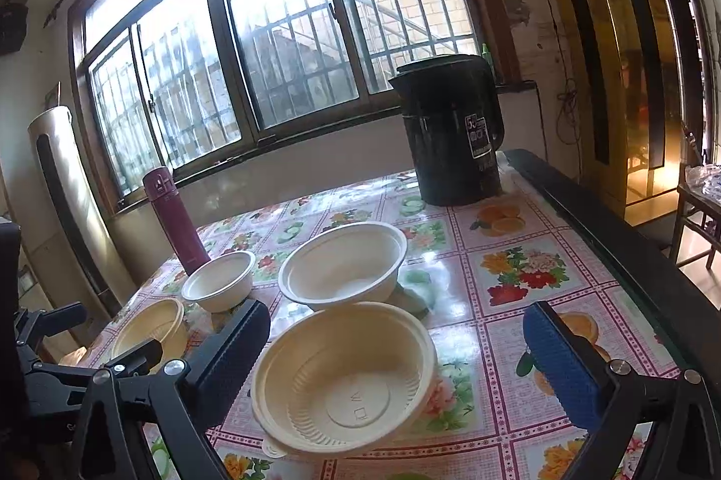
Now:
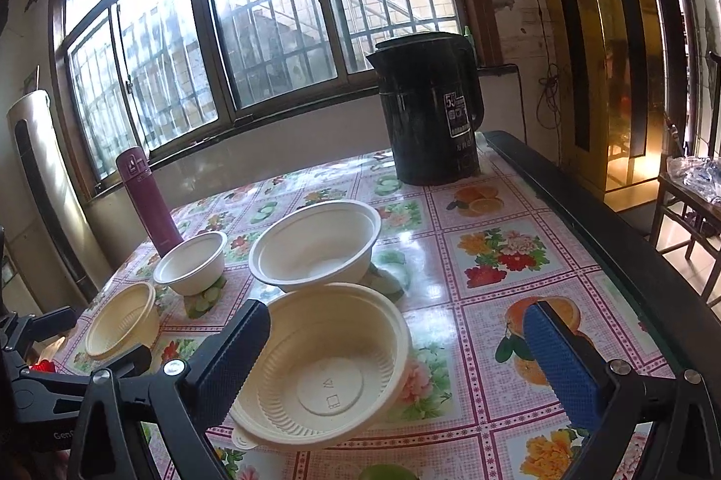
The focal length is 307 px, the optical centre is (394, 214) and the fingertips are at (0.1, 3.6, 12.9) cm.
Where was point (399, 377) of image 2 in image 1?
[424, 391]
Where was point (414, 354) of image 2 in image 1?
[439, 370]
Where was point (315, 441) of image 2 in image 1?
[341, 450]
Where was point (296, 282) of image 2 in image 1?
[325, 301]
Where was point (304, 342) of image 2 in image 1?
[333, 359]
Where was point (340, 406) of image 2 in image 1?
[367, 419]
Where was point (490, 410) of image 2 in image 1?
[511, 421]
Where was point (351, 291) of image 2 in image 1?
[378, 309]
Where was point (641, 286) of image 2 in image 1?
[657, 300]
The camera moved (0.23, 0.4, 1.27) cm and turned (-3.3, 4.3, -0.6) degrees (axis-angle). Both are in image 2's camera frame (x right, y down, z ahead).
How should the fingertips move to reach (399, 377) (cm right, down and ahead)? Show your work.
In image 1: (424, 391)
Lens distortion: too large to triangulate
Estimated depth ≈ 16.3 cm
Right of the camera ≈ 0.3 cm
Down from the camera ≈ 9.6 cm
Offset = (right, down, depth) − fingertips = (0.3, 9.6, 16.3) − (0.1, 3.6, 12.9) = (0.2, 6.0, 3.4) cm
Is that point where the fingertips would close? no
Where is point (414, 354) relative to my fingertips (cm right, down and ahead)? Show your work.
In image 1: (439, 370)
Lens distortion: too large to triangulate
Estimated depth ≈ 22.7 cm
Right of the camera ≈ 1.6 cm
Down from the camera ≈ 11.2 cm
Offset = (right, down, depth) − fingertips = (1.6, 11.2, 22.7) − (0.1, 3.6, 12.9) = (1.5, 7.6, 9.8) cm
Is that point where the fingertips would close? no
